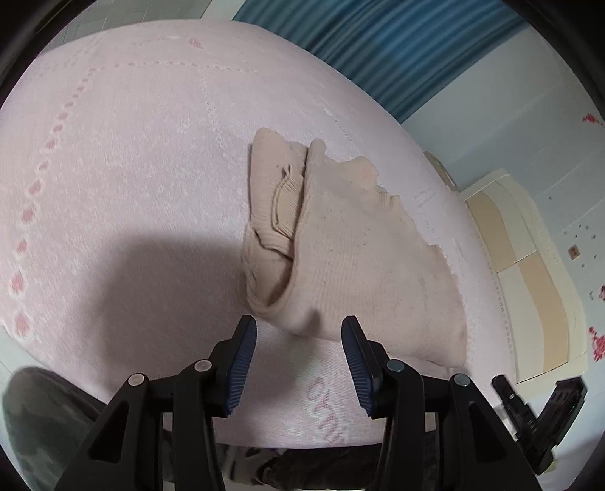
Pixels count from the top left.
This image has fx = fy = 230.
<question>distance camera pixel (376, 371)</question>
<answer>0.074 meters</answer>
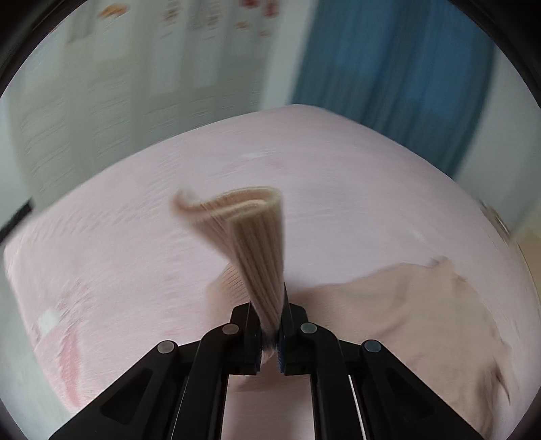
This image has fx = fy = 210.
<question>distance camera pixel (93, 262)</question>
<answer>0.228 meters</answer>
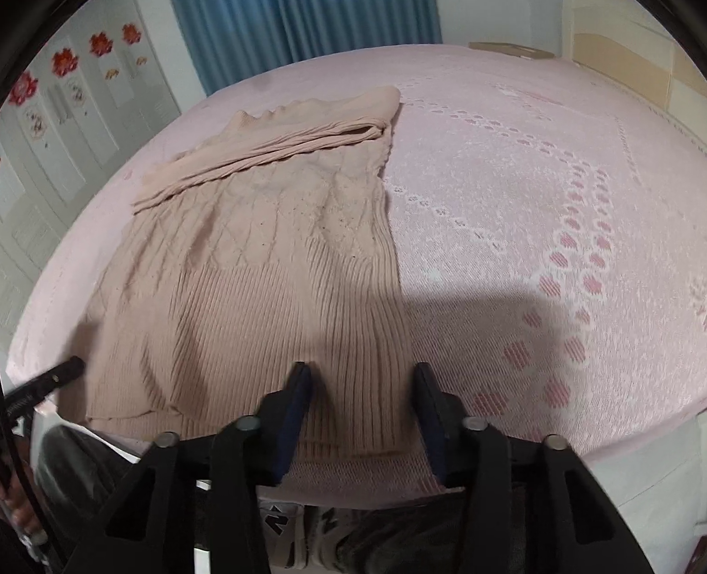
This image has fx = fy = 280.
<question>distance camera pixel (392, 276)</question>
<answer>0.148 meters</answer>
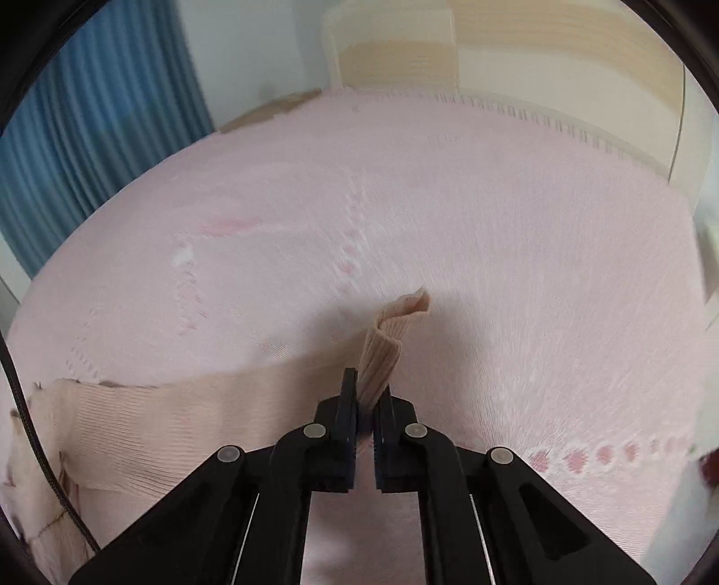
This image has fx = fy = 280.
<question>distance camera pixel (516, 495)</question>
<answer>0.047 meters</answer>
